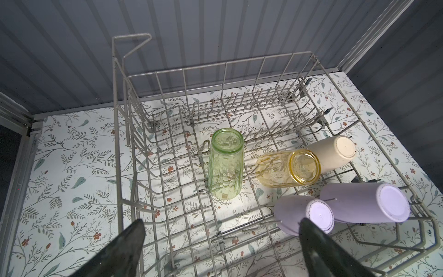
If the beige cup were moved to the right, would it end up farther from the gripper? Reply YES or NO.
YES
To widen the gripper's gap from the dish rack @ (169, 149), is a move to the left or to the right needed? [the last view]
right
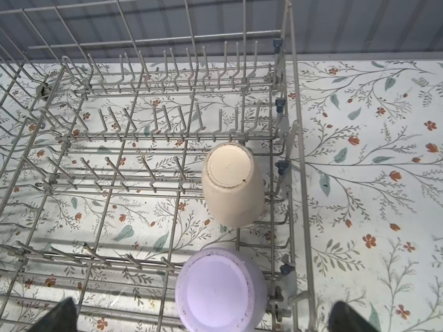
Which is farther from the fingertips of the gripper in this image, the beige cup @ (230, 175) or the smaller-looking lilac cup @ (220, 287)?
the beige cup
